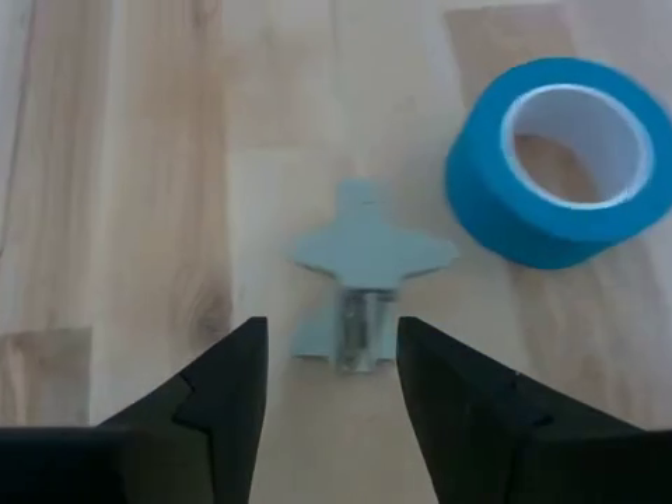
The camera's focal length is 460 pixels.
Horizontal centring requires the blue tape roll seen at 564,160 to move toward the left.
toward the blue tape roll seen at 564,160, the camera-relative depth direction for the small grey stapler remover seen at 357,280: farther
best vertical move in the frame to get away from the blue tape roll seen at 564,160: down
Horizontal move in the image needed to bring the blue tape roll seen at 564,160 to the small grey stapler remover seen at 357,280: left.
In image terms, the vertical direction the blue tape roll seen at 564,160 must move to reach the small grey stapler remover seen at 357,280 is down.
